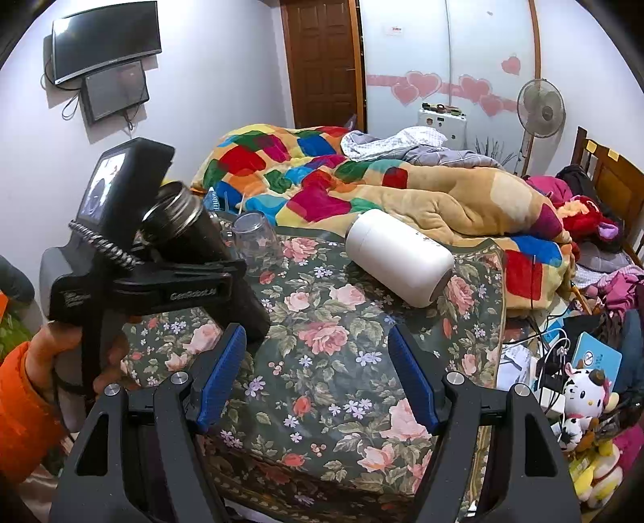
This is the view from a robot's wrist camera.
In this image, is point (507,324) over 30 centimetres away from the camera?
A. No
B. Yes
B
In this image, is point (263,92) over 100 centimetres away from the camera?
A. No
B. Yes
B
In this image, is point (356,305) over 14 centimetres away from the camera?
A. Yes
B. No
A
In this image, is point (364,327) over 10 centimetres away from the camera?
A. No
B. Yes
B
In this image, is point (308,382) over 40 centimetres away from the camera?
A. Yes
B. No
B
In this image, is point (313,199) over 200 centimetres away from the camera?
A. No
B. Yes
A
